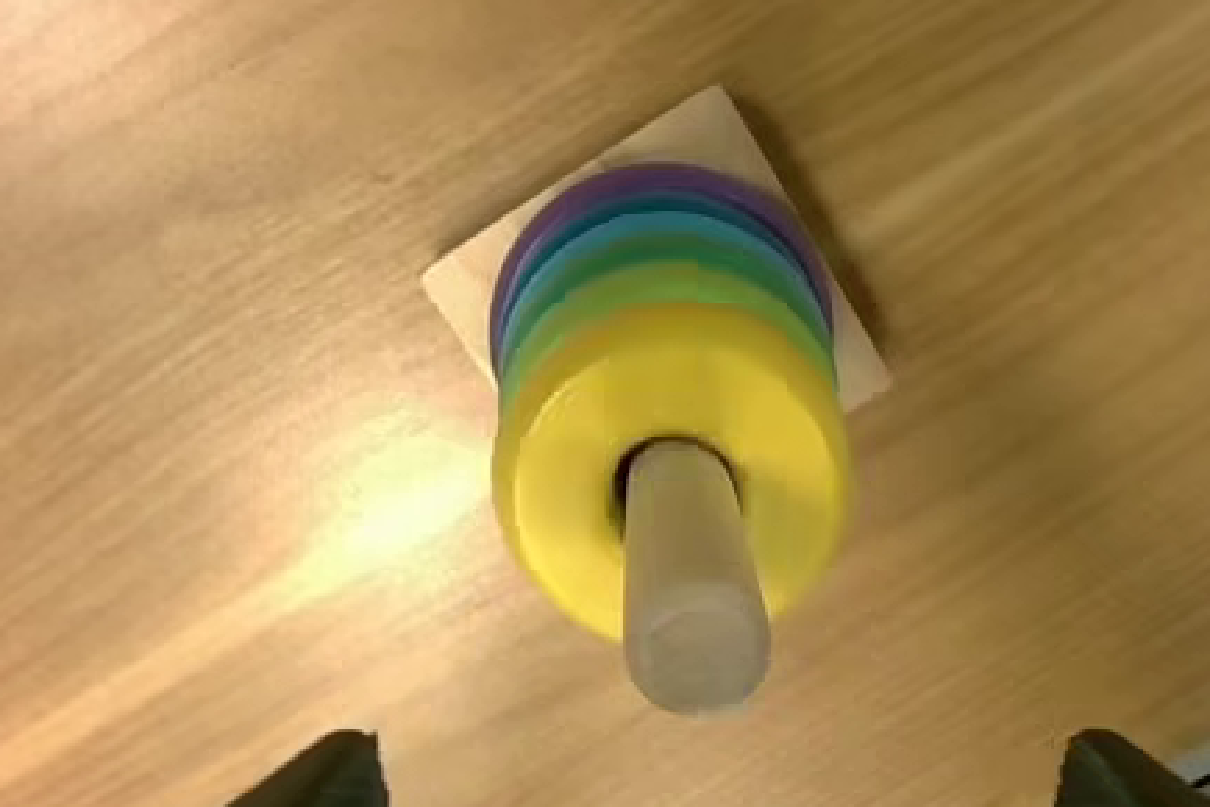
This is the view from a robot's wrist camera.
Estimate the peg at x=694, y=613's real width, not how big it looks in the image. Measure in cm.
1.5 centimetres.
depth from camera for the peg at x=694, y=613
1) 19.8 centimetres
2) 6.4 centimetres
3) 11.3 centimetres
3
